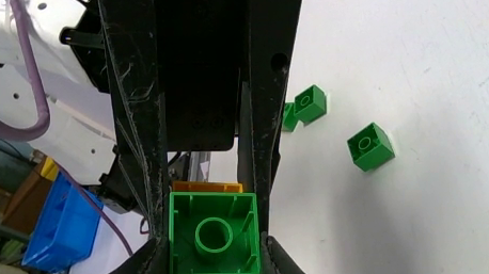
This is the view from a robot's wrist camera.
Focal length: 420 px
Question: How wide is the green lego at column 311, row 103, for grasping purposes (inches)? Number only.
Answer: 1.7

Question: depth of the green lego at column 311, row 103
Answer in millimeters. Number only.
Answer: 483

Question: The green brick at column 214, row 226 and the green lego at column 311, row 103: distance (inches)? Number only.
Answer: 14.3

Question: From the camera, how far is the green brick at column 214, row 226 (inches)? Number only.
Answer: 6.0

